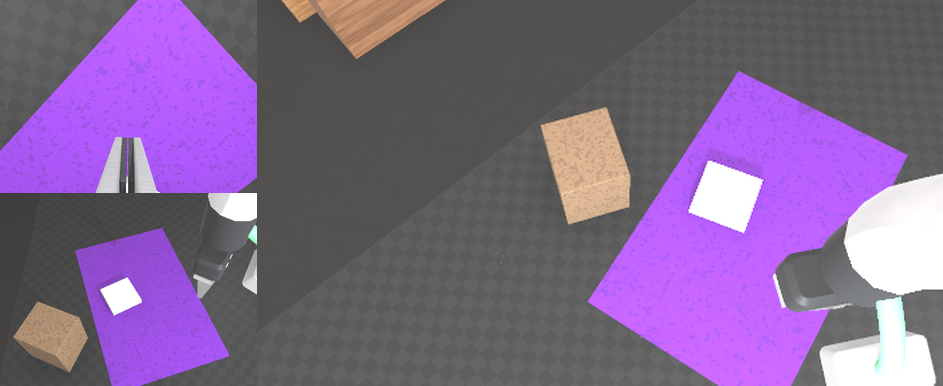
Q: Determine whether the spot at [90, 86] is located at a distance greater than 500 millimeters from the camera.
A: no
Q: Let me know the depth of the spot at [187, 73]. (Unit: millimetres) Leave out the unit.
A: 204
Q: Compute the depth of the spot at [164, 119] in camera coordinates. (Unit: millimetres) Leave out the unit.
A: 220
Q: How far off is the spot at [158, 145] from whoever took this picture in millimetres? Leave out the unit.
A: 229
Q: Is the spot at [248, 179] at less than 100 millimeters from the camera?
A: no
